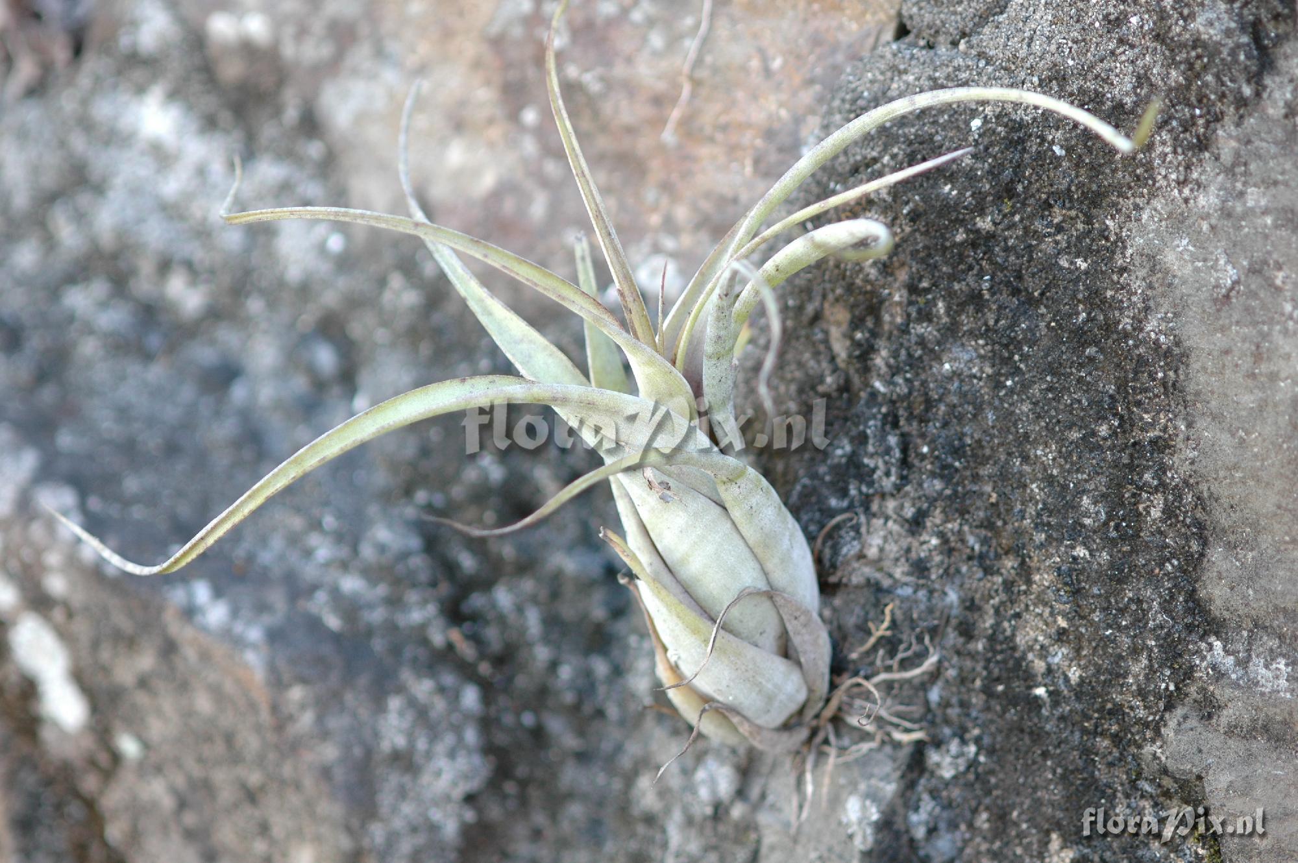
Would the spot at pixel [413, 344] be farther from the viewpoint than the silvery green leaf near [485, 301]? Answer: Yes.
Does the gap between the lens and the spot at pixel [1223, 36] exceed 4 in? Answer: Yes.
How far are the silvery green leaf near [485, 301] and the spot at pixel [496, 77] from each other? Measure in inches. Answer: Somewhere around 3.4 in.
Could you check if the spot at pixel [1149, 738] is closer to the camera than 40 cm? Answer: Yes.
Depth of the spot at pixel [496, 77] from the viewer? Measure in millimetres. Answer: Estimated at 233 mm.
